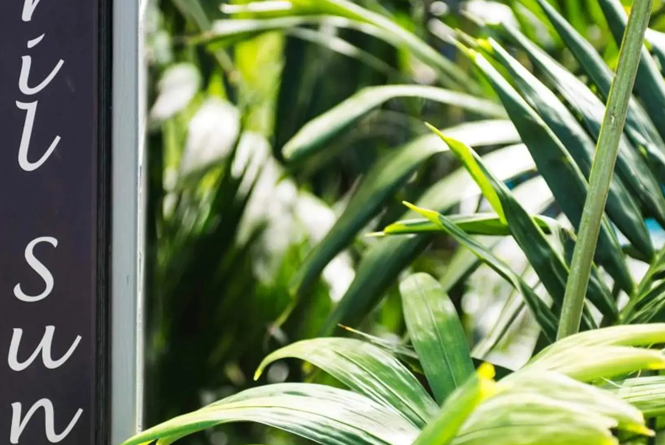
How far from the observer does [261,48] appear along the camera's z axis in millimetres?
1411

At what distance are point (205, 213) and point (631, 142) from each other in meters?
0.55

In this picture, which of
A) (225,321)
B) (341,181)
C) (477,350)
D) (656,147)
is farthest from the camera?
(341,181)

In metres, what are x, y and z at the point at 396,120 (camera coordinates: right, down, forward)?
(0.08, -0.12, 1.12)

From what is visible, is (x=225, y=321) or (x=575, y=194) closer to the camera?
(x=575, y=194)

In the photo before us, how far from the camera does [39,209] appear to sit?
0.58 metres

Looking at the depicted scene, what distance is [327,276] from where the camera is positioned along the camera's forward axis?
3.23 ft

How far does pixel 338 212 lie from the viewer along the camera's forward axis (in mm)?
1098

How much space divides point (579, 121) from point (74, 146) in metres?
0.33

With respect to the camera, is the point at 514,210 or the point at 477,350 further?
the point at 477,350

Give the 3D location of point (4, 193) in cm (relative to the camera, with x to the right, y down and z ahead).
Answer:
(-20, -2, 57)

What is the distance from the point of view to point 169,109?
106 centimetres

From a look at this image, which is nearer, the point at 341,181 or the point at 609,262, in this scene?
the point at 609,262

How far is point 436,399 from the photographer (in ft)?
1.56

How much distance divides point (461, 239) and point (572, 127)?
4.2 inches

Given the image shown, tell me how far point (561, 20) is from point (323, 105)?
0.50m

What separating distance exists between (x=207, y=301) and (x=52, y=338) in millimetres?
426

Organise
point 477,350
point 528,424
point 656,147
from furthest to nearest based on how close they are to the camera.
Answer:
point 477,350, point 656,147, point 528,424

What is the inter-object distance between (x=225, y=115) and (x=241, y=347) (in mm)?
267

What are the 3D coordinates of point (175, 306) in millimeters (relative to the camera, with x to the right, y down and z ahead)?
(-170, 90, 1010)

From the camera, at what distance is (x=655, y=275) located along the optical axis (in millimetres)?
586

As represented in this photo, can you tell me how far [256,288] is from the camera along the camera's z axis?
1.04m

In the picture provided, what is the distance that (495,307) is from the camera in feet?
3.67
